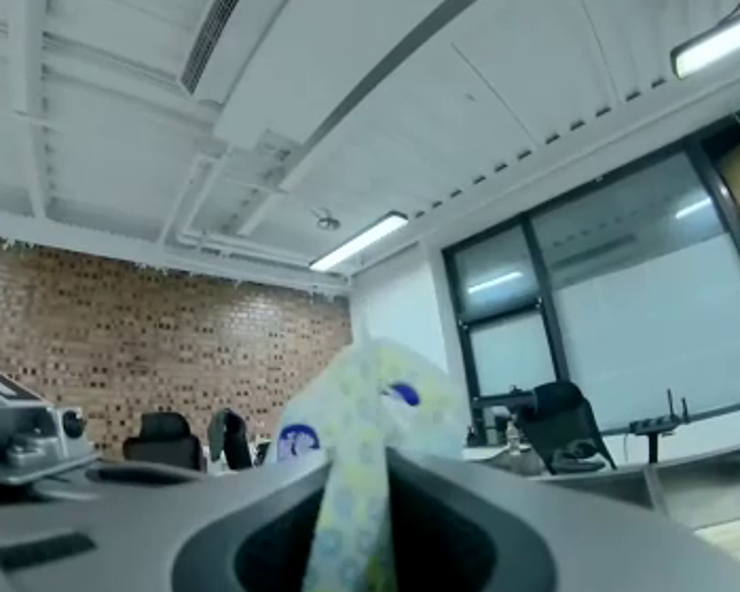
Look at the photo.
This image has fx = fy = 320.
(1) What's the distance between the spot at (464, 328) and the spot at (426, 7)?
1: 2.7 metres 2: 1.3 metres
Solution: 1
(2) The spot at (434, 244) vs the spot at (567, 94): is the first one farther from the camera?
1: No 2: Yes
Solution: 2
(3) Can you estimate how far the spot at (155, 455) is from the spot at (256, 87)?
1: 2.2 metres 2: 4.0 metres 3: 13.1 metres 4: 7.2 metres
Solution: 1
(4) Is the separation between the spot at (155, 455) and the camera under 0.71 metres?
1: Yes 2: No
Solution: 2
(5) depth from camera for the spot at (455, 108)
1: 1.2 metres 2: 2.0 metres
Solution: 2
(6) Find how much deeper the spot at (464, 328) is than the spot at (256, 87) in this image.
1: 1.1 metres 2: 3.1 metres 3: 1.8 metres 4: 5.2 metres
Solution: 3
